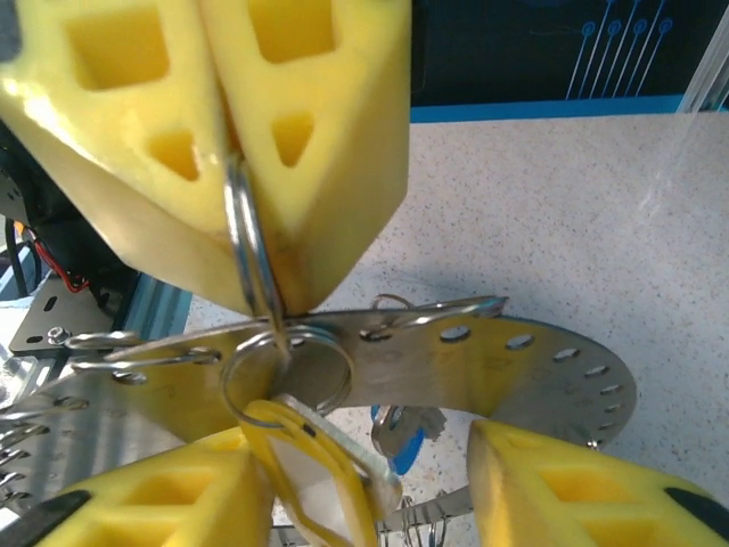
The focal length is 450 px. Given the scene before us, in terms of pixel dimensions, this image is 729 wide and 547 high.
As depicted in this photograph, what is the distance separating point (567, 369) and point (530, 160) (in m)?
0.488

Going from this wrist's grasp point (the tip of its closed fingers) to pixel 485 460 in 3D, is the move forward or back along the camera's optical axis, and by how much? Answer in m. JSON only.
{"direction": "back", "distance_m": 0.017}

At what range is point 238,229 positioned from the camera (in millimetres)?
46

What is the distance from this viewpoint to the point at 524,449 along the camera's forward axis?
7.6cm

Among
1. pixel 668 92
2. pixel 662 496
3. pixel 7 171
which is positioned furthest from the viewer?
pixel 668 92

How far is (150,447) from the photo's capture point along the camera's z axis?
85mm

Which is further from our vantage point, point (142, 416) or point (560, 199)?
point (560, 199)

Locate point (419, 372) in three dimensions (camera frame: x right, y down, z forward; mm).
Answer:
(9, 16, 76)

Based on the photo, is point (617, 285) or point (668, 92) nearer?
point (617, 285)

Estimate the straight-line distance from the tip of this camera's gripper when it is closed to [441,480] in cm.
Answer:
18.7

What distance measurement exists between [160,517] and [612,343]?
0.340 m

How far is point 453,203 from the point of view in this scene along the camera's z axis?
17.88 inches

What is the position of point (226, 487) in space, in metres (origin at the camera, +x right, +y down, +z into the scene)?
(-0.021, 0.031, 0.065)

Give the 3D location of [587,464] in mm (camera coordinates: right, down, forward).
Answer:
(35, 30, 70)

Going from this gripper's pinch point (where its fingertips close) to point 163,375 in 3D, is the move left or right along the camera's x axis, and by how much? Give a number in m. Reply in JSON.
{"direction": "left", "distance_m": 0.034}

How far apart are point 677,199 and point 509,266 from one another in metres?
0.223

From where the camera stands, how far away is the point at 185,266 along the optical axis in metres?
0.054

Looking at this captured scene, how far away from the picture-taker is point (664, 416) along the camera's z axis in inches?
11.19

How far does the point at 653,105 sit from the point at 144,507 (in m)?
0.817

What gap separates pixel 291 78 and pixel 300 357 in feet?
0.126

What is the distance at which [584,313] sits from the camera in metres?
0.347

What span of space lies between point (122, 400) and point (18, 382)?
0.993ft

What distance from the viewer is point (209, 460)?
7.3cm

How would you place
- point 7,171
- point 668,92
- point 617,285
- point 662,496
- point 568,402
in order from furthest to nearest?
point 668,92 → point 617,285 → point 7,171 → point 568,402 → point 662,496

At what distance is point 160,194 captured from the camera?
1.83 inches

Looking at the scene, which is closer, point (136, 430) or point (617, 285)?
point (136, 430)

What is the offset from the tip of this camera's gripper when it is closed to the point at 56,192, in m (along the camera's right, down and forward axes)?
(-0.202, -0.090, 0.193)
